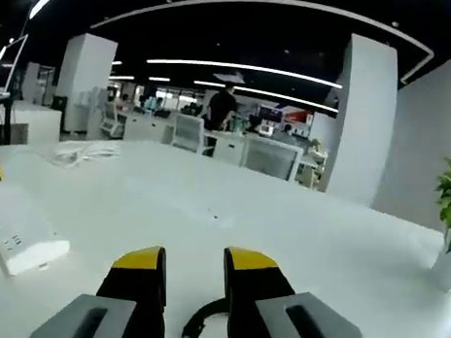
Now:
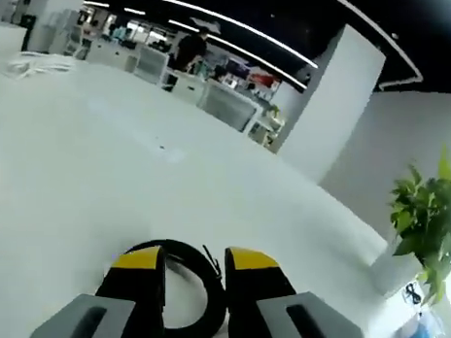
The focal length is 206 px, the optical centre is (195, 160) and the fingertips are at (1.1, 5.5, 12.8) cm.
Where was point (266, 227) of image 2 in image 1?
[320, 267]
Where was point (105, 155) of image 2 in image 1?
[164, 233]
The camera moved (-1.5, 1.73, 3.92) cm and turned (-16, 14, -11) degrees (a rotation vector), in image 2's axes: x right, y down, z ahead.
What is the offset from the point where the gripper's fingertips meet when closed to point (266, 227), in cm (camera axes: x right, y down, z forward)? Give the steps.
In image 1: (320, 267)
Lens distortion: too large to triangulate
Estimated depth ≈ 32.7 cm
Right of the camera ≈ 12.3 cm
Down from the camera ≈ 11.6 cm
Offset = (right, down, depth) − fingertips = (12.3, 11.6, 32.7) − (1.1, 5.5, 12.8) = (11.2, 6.1, 19.9) cm
Is that point where the fingertips would close? no
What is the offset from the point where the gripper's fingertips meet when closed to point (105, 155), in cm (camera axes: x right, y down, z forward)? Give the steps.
In image 1: (164, 233)
Lens distortion: small
Without the rotation = (164, 233) rotated by (16, -14, 11) degrees = (104, 164)
Parallax in y = 164 − 155 = 9 px, too small to triangulate
Estimated depth ≈ 28.6 cm
Right of the camera ≈ -13.4 cm
Down from the camera ≈ -0.7 cm
Offset = (right, down, depth) − fingertips = (-13.4, -0.7, 28.6) − (1.1, 5.5, 12.8) = (-14.5, -6.2, 15.8) cm
Is that point where the fingertips would close? no
